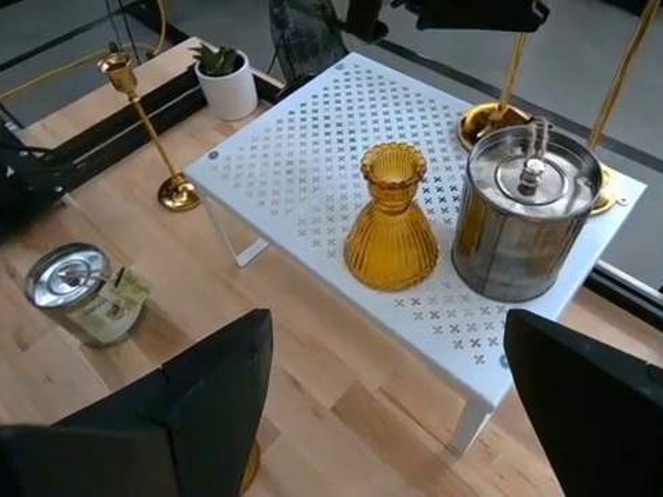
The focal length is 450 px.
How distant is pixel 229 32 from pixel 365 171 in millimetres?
2736

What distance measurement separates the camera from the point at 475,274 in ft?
0.97

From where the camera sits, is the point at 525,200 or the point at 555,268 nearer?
the point at 525,200

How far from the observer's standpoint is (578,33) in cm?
226.2

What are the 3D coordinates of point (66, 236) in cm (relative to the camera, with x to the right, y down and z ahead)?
(-34.0, -1.5, 58.8)

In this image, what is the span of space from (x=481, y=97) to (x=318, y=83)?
183.8 cm

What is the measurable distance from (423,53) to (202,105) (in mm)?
1914

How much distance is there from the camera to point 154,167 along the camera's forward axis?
0.65m

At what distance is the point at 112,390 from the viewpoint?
1.510 ft

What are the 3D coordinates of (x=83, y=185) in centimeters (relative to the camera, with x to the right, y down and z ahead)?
(-34.8, -8.8, 64.2)

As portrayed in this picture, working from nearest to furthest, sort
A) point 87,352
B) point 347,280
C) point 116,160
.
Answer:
point 347,280, point 87,352, point 116,160

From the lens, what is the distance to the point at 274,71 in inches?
76.06

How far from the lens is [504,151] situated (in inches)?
10.42

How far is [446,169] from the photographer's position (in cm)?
37.9

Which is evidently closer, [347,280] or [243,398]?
[243,398]

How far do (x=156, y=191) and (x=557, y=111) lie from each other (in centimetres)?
189.7

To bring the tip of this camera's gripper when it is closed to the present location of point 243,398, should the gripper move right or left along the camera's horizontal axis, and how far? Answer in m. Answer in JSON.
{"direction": "left", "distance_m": 0.033}

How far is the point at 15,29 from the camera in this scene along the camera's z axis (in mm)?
2921

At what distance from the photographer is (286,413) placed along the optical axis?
42.7cm

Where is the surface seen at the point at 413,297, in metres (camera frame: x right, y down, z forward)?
(0.058, 0.034, 0.309)

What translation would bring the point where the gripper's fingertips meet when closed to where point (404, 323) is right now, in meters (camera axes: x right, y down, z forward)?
(0.033, 0.032, 0.190)

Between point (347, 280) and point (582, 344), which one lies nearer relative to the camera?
point (582, 344)

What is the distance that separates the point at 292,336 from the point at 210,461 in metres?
0.41

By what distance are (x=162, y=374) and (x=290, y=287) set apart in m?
0.44

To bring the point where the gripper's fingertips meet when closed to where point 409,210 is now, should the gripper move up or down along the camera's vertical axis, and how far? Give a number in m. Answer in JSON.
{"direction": "up", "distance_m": 0.043}

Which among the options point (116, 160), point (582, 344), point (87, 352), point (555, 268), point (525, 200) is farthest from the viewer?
point (116, 160)

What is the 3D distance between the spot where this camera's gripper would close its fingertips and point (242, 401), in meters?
0.04
